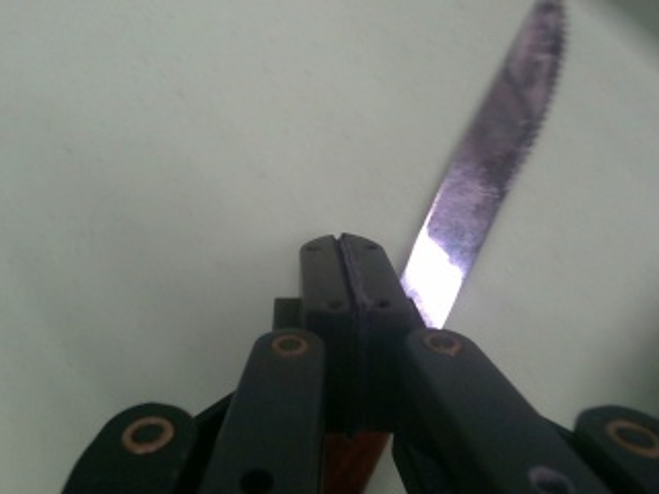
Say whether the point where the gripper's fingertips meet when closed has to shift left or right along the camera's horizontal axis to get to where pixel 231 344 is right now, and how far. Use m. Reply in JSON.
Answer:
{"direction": "left", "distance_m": 0.025}

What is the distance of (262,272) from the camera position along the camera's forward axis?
0.116 metres

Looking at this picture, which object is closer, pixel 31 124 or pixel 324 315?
pixel 324 315

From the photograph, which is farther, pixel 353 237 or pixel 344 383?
pixel 353 237

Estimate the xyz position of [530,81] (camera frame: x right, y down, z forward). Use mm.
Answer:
(52, -43, 120)

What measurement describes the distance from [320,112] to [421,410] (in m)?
0.084

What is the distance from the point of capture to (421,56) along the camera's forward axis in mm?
123

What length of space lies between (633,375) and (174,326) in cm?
11.0

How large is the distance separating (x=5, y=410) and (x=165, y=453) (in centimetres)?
9.3

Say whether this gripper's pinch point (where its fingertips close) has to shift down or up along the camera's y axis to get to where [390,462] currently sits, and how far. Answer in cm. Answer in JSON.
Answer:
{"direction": "down", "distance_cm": 3.6}

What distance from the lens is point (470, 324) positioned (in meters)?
0.111

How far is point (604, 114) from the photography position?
11.7 cm

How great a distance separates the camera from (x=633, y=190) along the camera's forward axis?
113 millimetres

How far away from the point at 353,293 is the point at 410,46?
0.078m

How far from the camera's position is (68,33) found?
0.131 meters

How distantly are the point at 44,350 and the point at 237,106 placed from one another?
0.280ft

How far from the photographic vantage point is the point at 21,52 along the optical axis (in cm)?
13.1

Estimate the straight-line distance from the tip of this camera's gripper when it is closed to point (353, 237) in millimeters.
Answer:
11

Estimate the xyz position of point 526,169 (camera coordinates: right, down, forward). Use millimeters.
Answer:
(49, -19, 116)

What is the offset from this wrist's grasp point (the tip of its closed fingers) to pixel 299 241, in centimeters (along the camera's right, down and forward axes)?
(-0.8, -0.8, 0.4)

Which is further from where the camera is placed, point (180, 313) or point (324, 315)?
point (180, 313)

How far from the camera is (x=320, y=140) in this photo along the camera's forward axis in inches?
4.75

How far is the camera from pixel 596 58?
11.9 centimetres

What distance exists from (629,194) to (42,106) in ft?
0.531

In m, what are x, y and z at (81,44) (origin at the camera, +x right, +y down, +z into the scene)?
(-0.075, -0.062, 0.130)
